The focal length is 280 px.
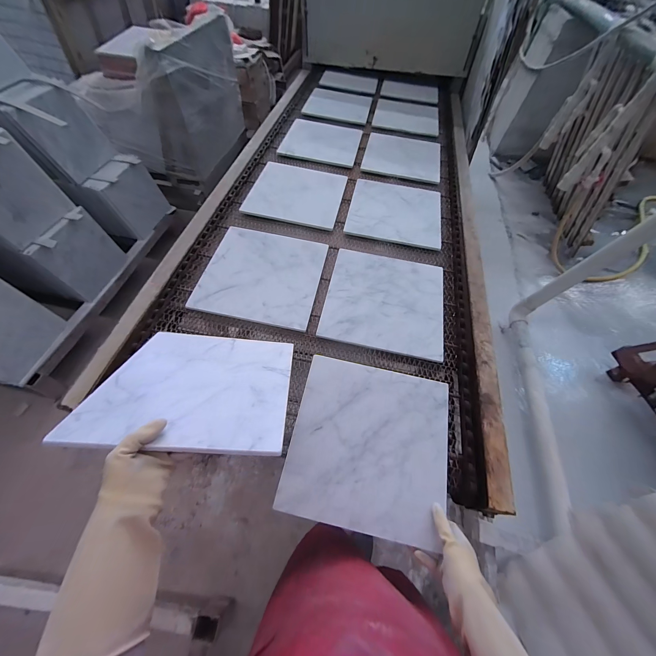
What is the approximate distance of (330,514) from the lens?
0.491 metres

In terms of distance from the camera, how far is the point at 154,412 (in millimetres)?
419

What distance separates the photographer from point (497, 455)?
54.6 centimetres

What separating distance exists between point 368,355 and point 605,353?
161.9 cm

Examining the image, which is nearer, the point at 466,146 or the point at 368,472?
the point at 368,472

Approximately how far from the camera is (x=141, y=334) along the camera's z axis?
0.635 m

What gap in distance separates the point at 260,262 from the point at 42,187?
1053 mm

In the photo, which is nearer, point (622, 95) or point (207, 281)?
point (207, 281)

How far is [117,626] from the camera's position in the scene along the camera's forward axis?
0.283 meters

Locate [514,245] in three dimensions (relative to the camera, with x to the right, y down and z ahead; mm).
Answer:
(1311, -584, 1950)

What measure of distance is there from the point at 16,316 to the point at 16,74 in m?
1.008

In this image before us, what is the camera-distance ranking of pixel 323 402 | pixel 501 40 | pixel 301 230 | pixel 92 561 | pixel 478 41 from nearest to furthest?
1. pixel 92 561
2. pixel 323 402
3. pixel 301 230
4. pixel 501 40
5. pixel 478 41

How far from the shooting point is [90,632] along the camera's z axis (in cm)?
27.0

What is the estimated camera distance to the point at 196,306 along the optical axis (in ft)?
2.220

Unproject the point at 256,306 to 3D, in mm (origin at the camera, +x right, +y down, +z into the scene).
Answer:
(-178, -53, 685)

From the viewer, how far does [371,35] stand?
136.7cm

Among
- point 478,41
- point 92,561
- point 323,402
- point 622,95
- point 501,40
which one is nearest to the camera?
point 92,561

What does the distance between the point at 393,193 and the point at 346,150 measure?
1.028 feet

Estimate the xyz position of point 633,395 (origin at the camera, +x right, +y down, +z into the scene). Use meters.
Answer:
(1.487, 0.328, 1.347)

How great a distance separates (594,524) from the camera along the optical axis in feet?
2.955

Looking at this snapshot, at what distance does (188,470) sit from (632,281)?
2.798 meters

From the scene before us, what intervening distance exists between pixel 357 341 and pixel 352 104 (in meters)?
1.290

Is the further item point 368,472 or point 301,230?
point 301,230
